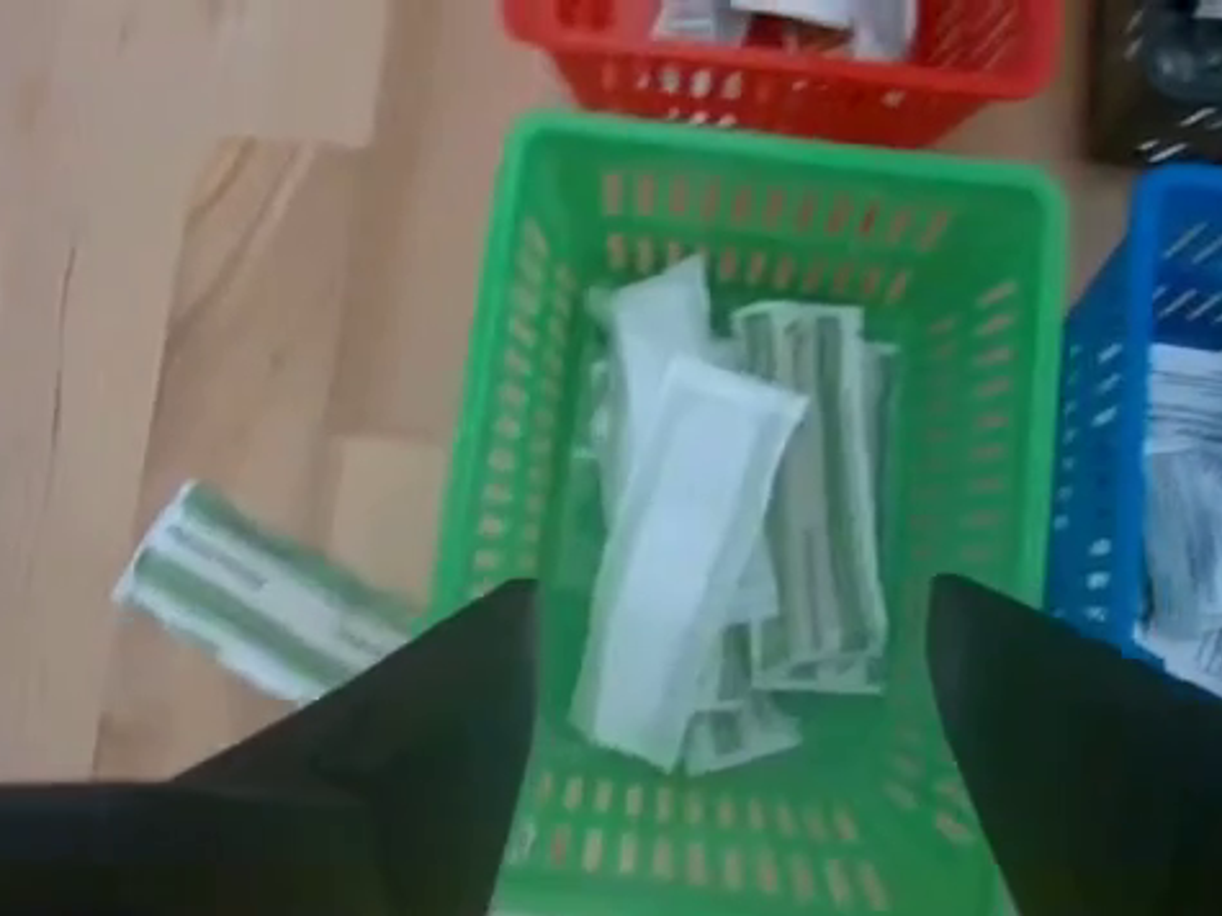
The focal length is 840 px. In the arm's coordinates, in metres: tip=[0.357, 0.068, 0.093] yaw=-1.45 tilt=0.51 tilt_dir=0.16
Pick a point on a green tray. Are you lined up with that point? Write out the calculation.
Green tray: pixel (505, 438)
Going straight down, the gripper lands at: (720, 602)
Offset right in the image ≈ -0.047 m
Offset up in the image ≈ 0.035 m
Image right, in the arm's axes = (cos(yaw), sin(yaw)) = (cos(-1.45), sin(-1.45)) = (0.121, -0.993)
Image up, in the arm's axes = (-sin(yaw), cos(yaw)) = (0.993, 0.121)
Move = offset right × image right + offset up × image up = -0.047 × (0.121, -0.993) + 0.035 × (0.993, 0.121) = (0.029, 0.051) m
New position = tip + move = (0.357, 0.068) + (0.029, 0.051) = (0.386, 0.119) m
Distance to move = √(0.029² + 0.051²) = 0.059 m
Lined up (within 0.02 m)? 0.059 ≥ 0.02, so no
